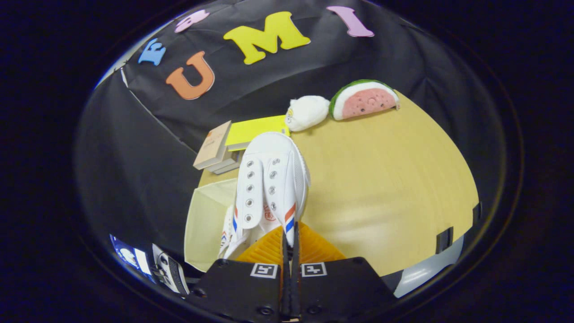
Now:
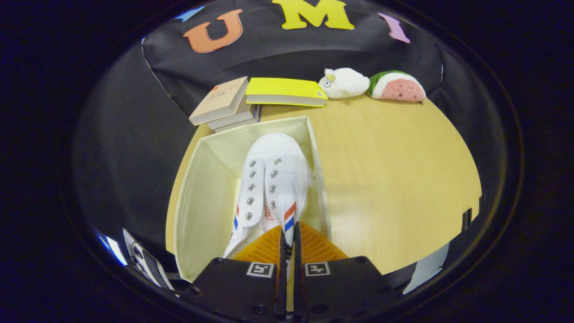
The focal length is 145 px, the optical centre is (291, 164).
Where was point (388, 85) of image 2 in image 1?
[346, 104]
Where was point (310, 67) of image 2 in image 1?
[283, 97]
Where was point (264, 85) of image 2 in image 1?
[240, 131]
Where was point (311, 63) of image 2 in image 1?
[284, 93]
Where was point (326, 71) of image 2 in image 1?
[291, 102]
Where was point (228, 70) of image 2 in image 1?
[217, 113]
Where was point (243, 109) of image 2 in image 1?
[227, 156]
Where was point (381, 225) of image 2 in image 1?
hidden
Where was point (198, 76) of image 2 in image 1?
[195, 121]
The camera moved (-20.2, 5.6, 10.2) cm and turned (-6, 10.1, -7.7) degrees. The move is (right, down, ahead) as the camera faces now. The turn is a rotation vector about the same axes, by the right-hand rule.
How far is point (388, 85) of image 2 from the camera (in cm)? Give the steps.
Match in image 1: (346, 104)
Lens distortion: too large to triangulate
Estimated depth: about 36.3 cm
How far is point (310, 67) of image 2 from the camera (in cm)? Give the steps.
Match in image 1: (283, 97)
Lens distortion: too large to triangulate
Estimated depth: about 56.9 cm
